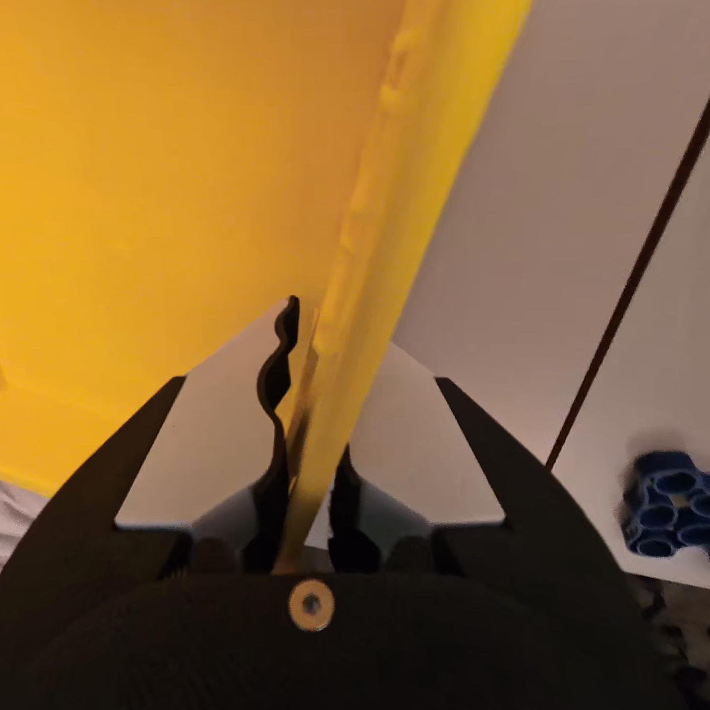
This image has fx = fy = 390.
Input: As seen in the photo, which lies farther from the camera: the point at column 400, row 472 or the point at column 554, row 232? Answer in a sentence.
Output: In this photo, of the point at column 400, row 472 and the point at column 554, row 232, the more distant one is the point at column 554, row 232.
Input: What's the distance to the point at column 577, row 183 from the camera position (inches)? Answer in a sentence.
Output: The estimated depth of the point at column 577, row 183 from the camera is 5.0 in.
Input: Between the point at column 481, row 356 and the point at column 560, row 175, which is further from where the shot was taken? Answer in a sentence.
Output: Depth comparison of the point at column 560, row 175 and the point at column 481, row 356: the farther is the point at column 481, row 356.
Input: Tell me the distance from the viewpoint to the point at column 78, row 245. Report lengths in inches. Answer in a sentence.
Output: The depth at the point at column 78, row 245 is 6.2 in.
Input: What's the 3D distance the point at column 400, row 472 to the point at column 577, row 183 (inches)? Answer in a sentence.
Output: The actual distance between the point at column 400, row 472 and the point at column 577, row 183 is close to 4.4 in.
Input: Not the pixel distance, the real one: how far is the point at column 267, row 249 from the point at column 560, row 175 (inches)? Answer in a sentence.
Output: The straight-line distance between the point at column 267, row 249 and the point at column 560, row 175 is 4.1 in.
Input: The point at column 267, row 249 is how far from the camera (inches)? Answer in a sentence.
Output: The camera's distance to the point at column 267, row 249 comes out to 5.9 in.
